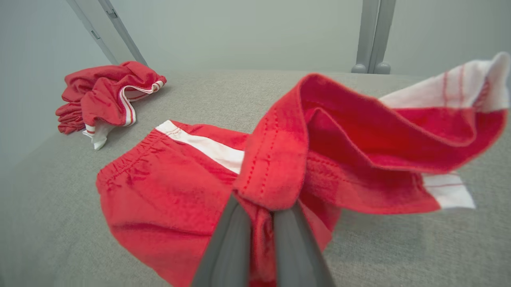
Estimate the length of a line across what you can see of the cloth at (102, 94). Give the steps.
Real size ≈ 16.2 cm
Edge pixels: (75, 130), (129, 61)
Size in the image = √((129 − 75)² + (130 − 61)²) = 88 px
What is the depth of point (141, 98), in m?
0.360
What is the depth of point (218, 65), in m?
0.710
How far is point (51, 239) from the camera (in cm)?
20.3
